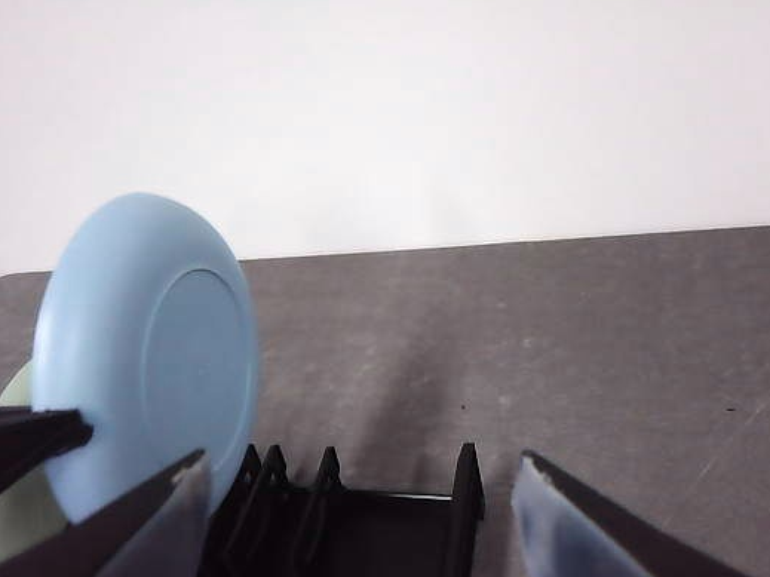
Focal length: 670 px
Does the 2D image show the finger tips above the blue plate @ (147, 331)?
No.
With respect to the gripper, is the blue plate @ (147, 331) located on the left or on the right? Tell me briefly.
Left, as far as I can tell.
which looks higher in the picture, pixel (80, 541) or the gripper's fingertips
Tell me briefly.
The gripper's fingertips are higher in the picture.
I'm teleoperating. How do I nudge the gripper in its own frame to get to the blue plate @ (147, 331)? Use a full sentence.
It's 4.3 inches to the left, 1.9 inches down and 8.0 inches forward.
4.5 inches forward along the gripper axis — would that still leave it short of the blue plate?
yes
